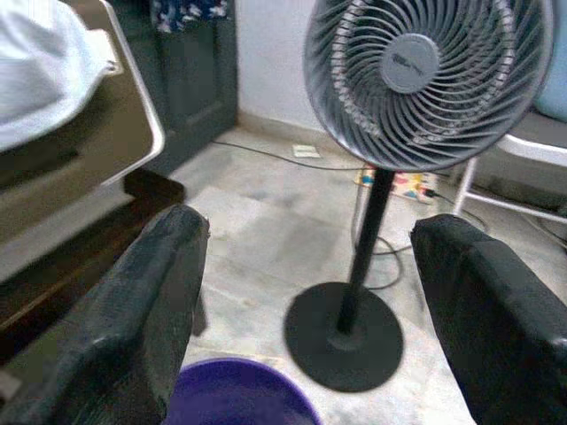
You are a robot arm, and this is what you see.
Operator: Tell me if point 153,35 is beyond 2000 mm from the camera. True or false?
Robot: False
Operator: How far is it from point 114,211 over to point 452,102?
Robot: ~482 mm
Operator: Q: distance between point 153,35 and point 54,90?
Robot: ~861 mm
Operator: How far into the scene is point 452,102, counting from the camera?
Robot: ~388 mm
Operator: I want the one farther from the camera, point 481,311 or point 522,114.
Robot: Point 522,114
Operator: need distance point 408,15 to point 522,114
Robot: ~154 mm
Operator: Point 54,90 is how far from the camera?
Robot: ~341 mm
